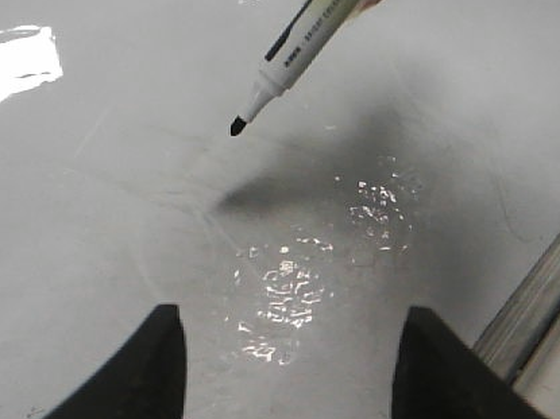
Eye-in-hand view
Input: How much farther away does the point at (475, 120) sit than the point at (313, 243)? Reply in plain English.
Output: The point at (475, 120) is farther from the camera than the point at (313, 243) by 0.091m.
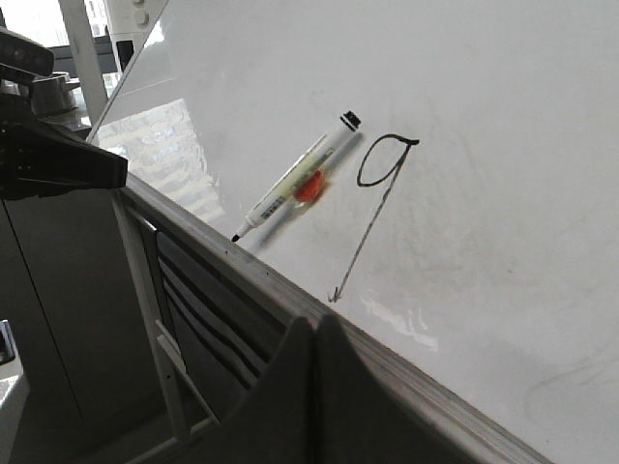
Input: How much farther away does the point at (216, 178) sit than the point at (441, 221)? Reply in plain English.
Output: The point at (216, 178) is farther from the camera than the point at (441, 221) by 0.200m.
